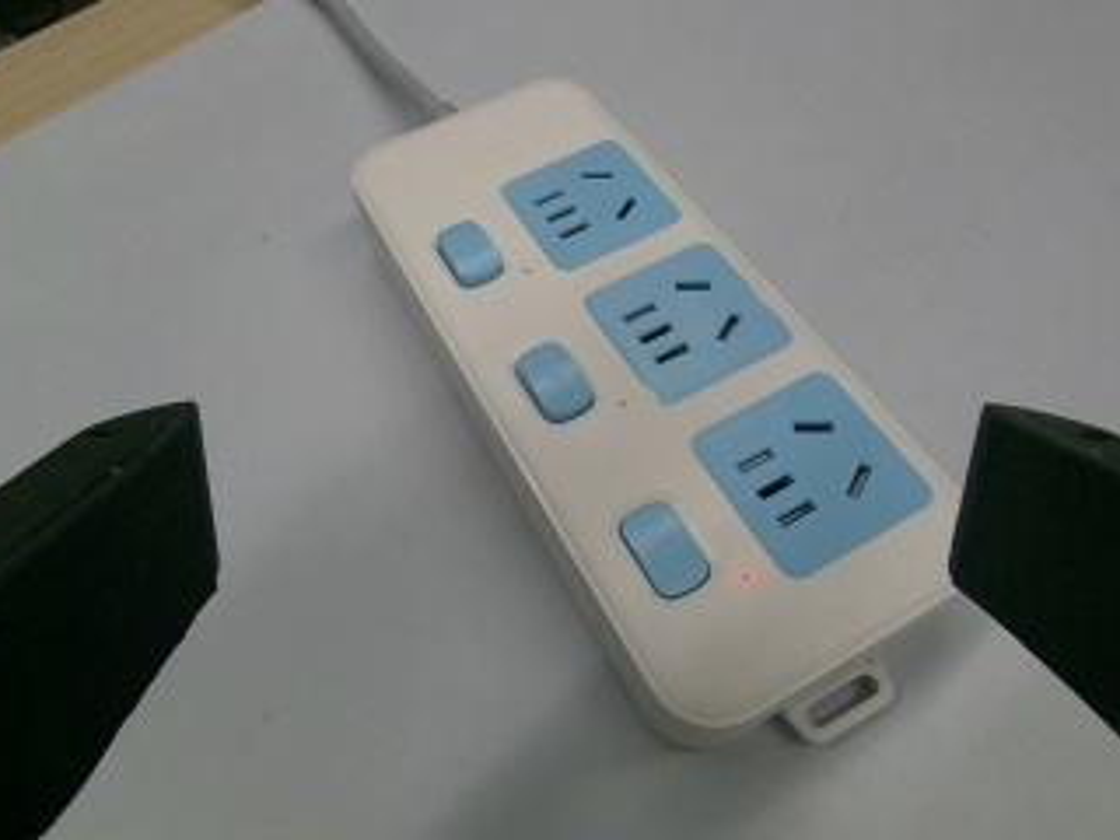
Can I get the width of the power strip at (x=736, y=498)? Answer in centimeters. To fit around the power strip at (x=736, y=498), the fingers should spread 7.1 centimeters.
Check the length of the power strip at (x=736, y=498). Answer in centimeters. The estimated length of the power strip at (x=736, y=498) is 17.2 centimeters.
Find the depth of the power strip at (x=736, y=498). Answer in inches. In this image, the depth of the power strip at (x=736, y=498) is roughly 5.7 inches.
